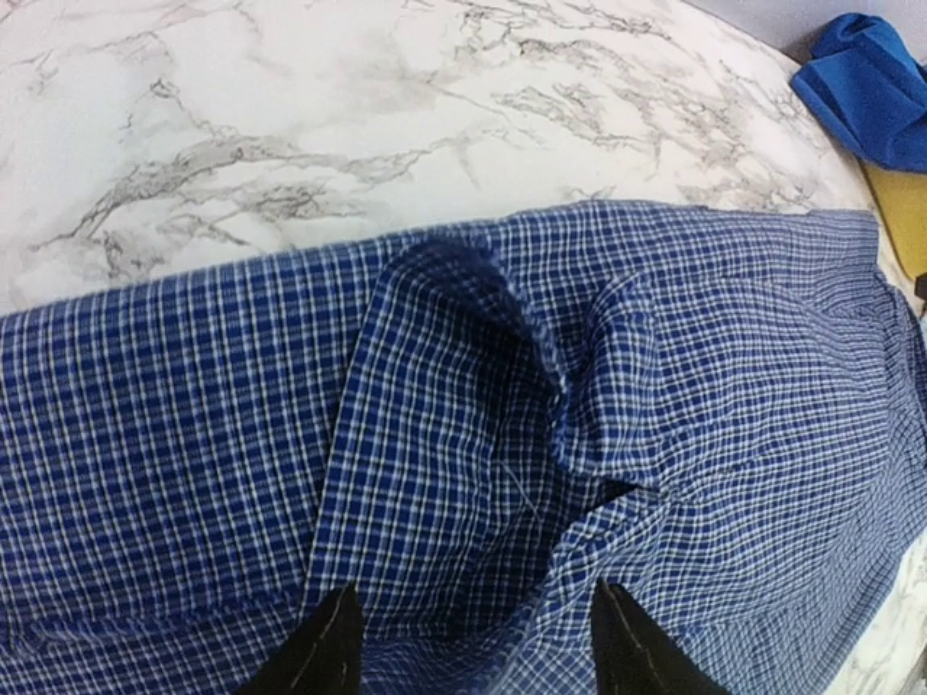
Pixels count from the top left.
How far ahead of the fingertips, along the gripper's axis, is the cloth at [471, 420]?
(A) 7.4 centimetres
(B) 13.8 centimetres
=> (A)
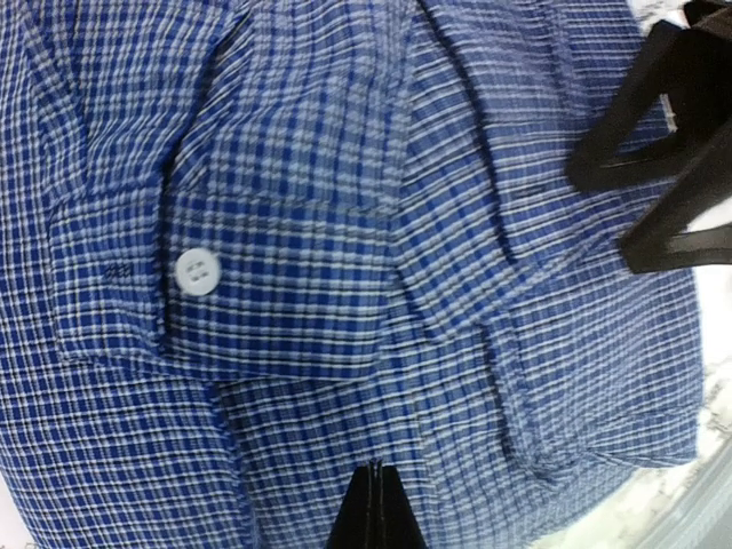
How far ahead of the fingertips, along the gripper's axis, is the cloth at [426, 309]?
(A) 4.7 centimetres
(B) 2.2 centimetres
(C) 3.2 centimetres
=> (A)
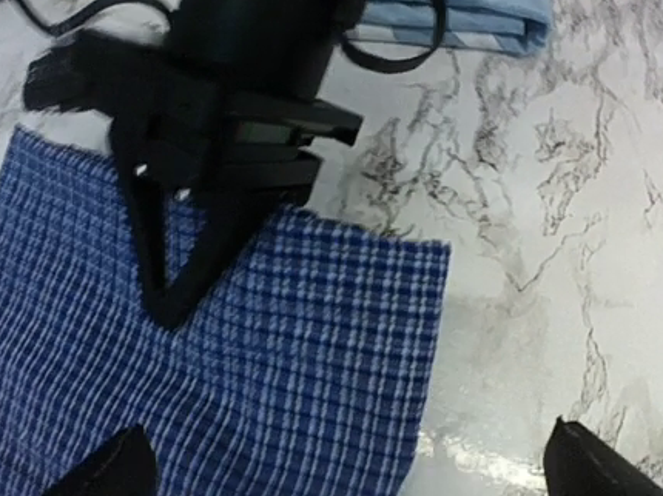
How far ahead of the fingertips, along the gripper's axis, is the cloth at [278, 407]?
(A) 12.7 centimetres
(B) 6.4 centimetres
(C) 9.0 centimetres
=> (B)
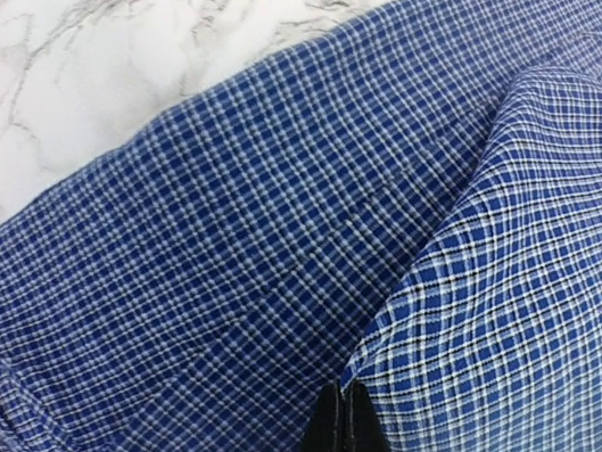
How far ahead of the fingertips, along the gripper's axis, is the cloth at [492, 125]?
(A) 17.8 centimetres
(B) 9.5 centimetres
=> (B)
